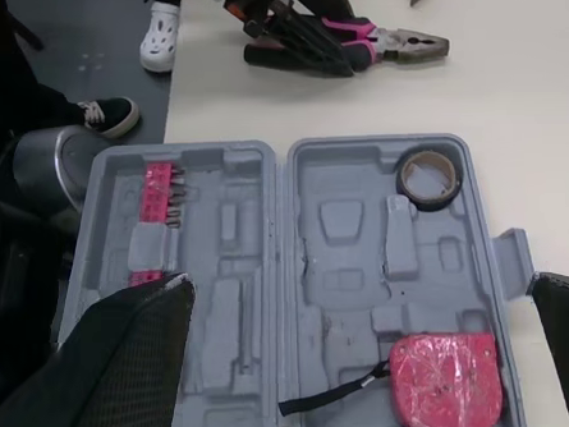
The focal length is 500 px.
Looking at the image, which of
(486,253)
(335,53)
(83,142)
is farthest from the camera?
(83,142)

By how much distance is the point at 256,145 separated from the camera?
0.33 m

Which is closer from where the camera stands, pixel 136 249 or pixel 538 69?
pixel 136 249

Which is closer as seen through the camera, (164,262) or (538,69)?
(164,262)

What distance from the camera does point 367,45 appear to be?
0.37 metres

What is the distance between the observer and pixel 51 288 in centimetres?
36.4

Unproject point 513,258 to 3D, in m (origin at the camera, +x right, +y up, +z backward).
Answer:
(0.129, -0.026, -0.272)

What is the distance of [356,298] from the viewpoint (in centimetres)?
28.9

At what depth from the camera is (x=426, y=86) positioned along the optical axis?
37.2 centimetres

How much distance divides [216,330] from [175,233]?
6.9 centimetres

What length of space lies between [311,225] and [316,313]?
60 millimetres

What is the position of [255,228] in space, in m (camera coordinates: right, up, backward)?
(-0.018, -0.010, -0.313)

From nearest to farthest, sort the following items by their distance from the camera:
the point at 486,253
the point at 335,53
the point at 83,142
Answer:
the point at 486,253 < the point at 335,53 < the point at 83,142

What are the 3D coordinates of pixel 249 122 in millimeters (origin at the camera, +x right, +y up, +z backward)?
(-24, 65, -366)

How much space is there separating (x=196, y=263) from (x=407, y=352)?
5.31 inches

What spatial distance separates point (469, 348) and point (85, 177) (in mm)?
314

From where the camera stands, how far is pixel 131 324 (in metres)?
0.07

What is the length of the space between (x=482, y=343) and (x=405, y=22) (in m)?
0.27

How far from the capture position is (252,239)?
0.31 meters

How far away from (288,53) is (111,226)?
0.18 meters

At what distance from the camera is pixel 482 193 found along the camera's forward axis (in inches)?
12.79

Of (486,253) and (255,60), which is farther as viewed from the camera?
(255,60)

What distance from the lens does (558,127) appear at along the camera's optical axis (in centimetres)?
34.8
